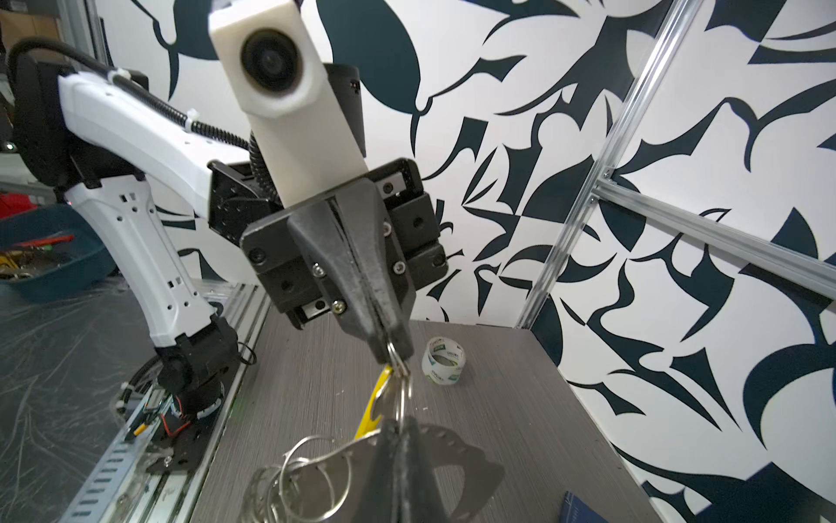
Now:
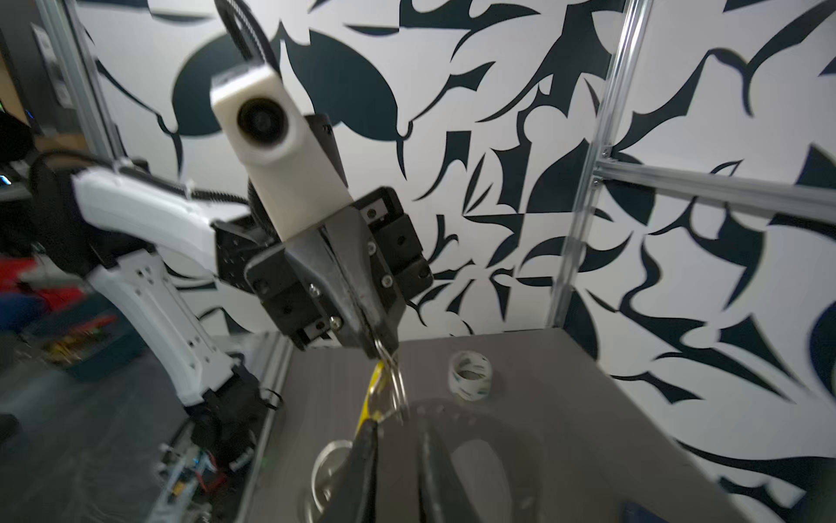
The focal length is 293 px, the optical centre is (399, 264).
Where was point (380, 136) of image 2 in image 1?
[397, 105]
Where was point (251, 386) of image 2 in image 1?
[228, 339]
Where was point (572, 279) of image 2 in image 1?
[549, 287]
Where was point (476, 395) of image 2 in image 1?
[447, 381]
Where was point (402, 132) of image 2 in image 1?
[420, 107]
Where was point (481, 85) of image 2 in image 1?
[507, 77]
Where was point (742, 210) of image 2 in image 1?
[719, 255]
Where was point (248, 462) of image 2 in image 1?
[214, 411]
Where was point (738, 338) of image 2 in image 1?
[688, 368]
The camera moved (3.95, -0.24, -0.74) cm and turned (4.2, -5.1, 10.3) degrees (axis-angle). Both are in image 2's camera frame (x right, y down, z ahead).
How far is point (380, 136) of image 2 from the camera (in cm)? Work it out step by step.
Same point in image 1: (397, 105)
Lens distortion: small, but non-square pixels can throw off triangulation
Depth by eye ~ 62.3 cm
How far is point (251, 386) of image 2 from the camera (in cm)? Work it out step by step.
Same point in image 1: (228, 339)
Lens distortion: small, but non-square pixels can throw off triangulation
Depth by eye ~ 44.8 cm
